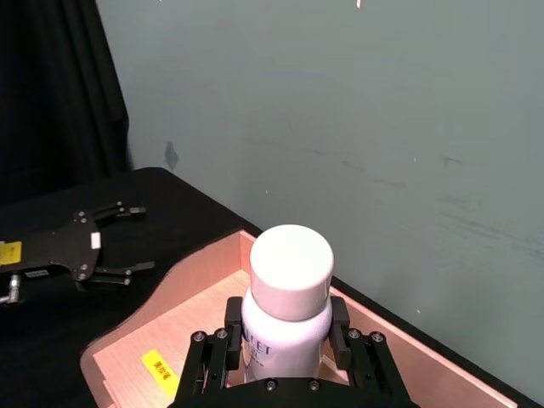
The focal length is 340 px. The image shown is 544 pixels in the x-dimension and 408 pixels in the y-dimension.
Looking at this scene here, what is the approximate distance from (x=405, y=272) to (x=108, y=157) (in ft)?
2.75

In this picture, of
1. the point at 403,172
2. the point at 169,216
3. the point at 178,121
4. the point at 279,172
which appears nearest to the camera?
the point at 403,172

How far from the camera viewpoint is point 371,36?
0.36 meters

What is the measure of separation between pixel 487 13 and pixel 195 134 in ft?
1.76

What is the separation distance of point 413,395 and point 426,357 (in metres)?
0.04

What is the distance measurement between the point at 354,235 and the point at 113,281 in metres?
0.31

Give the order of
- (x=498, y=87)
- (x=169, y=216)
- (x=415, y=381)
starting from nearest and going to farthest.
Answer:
(x=415, y=381), (x=498, y=87), (x=169, y=216)

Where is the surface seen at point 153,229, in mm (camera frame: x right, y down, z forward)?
(-215, 46, 617)

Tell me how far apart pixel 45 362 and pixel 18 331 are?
0.07m

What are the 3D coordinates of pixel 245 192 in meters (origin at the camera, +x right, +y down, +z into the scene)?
(-0.046, -0.022, 0.633)

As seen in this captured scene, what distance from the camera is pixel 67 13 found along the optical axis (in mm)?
777

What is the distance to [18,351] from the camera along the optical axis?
1.281 ft

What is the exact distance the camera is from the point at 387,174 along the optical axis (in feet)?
1.31

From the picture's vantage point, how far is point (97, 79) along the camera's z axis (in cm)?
84.9

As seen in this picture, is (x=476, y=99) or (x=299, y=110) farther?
(x=299, y=110)

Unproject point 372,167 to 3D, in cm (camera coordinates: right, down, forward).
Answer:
(12.6, -4.6, 41.0)

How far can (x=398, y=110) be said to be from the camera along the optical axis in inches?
14.27

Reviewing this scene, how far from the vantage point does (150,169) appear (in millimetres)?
851

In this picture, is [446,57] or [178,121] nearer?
[446,57]

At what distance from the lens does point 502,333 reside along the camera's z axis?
1.180 feet

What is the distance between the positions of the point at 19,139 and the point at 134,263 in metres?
0.60

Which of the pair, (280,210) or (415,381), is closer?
(415,381)

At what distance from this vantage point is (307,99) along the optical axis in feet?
1.47
